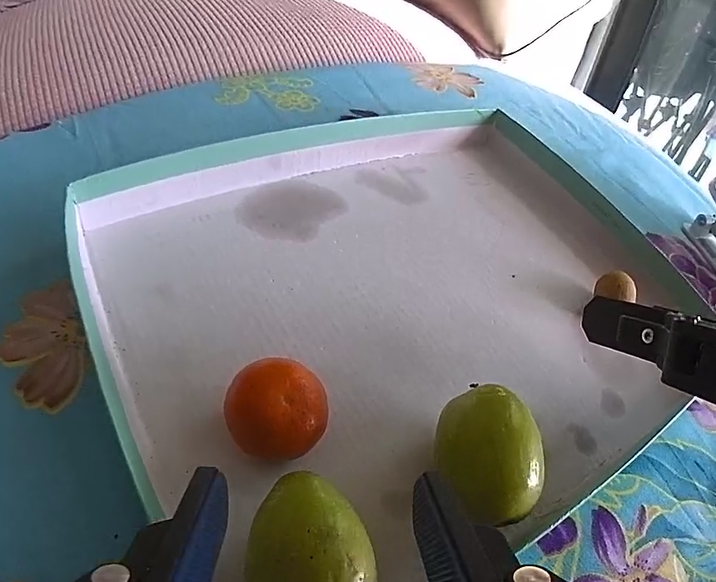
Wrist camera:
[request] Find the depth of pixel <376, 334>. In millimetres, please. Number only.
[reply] 224
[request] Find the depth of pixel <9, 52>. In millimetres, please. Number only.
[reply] 390
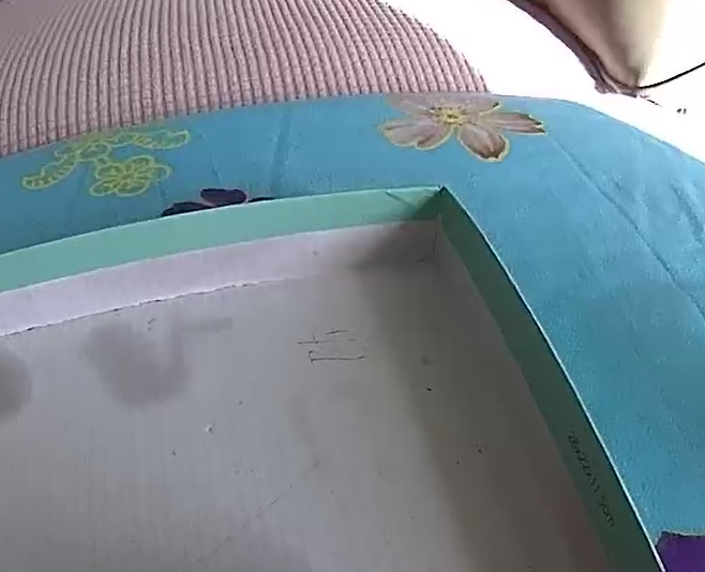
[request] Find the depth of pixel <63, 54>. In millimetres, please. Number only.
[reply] 416
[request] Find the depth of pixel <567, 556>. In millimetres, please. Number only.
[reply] 147
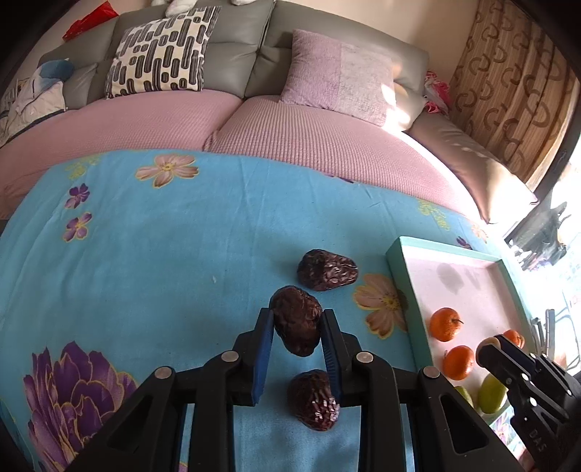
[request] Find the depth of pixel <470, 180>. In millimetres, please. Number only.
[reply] 522
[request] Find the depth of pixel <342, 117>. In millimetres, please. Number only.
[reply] 544
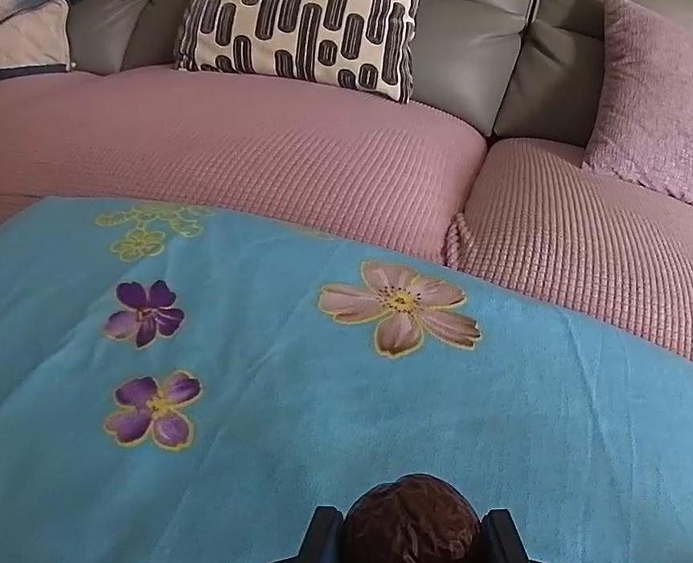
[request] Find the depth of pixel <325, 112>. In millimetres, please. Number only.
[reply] 581
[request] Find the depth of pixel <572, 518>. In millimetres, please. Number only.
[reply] 169
